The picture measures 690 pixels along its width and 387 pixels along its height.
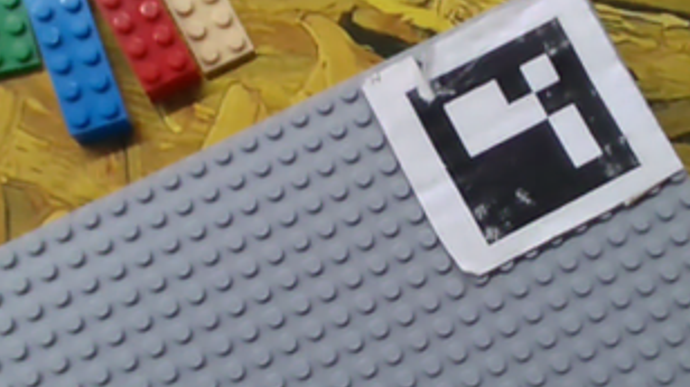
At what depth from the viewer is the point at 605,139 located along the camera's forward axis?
0.929 ft

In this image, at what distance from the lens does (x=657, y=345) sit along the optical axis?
0.271m

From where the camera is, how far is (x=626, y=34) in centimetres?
29.3

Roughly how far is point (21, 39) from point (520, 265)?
15.1 cm

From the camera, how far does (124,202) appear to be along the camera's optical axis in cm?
28.0

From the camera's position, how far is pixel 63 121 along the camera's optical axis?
287mm

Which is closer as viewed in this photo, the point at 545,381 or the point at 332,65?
the point at 545,381

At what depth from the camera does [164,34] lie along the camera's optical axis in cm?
28.2

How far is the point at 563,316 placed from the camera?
274 millimetres

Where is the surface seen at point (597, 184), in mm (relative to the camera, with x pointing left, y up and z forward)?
(-71, 3, 281)

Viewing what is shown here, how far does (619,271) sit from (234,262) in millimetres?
107

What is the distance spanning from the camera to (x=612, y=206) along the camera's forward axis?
27.9 cm

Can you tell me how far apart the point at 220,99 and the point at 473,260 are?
8.4cm

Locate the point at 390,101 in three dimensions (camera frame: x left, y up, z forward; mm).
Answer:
(-13, 26, 285)
